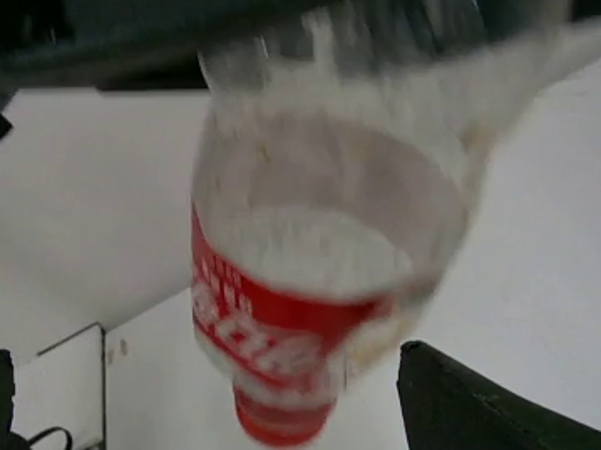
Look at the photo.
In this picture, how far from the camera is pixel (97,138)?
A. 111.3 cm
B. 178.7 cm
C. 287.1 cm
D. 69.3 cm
D
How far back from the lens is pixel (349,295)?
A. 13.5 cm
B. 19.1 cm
A
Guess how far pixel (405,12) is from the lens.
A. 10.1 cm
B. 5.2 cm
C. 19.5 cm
A
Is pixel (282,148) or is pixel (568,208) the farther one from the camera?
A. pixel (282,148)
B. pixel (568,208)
B
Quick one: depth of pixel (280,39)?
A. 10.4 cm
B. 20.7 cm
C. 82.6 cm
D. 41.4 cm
A
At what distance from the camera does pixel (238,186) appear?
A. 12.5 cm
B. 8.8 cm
A
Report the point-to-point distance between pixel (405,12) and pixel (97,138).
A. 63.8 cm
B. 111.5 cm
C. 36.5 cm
A
